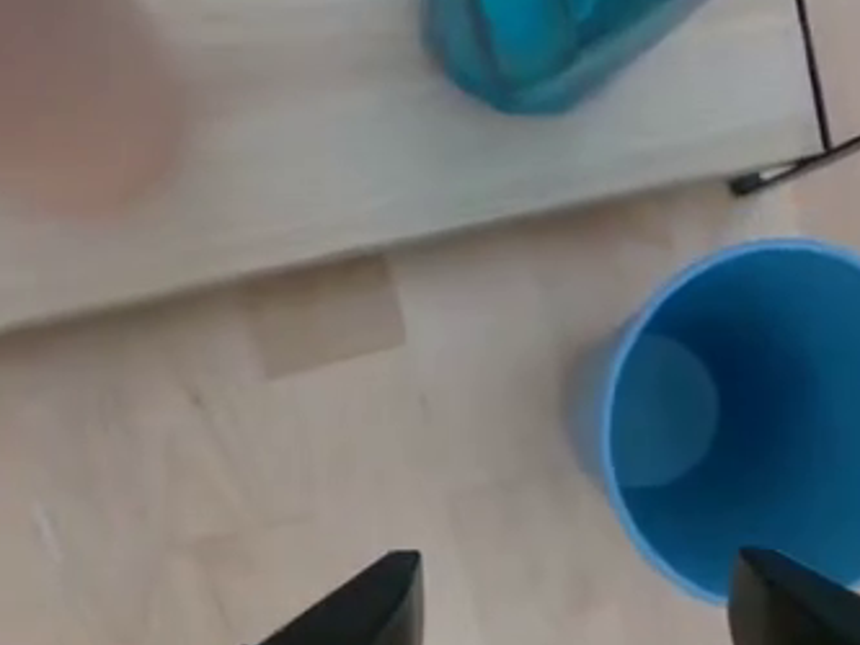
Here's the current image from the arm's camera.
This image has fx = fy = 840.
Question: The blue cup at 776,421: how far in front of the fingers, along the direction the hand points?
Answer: Around 13.8 cm

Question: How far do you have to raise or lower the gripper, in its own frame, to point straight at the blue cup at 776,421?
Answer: Down by 2.6 cm

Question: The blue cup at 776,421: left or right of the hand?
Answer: Right

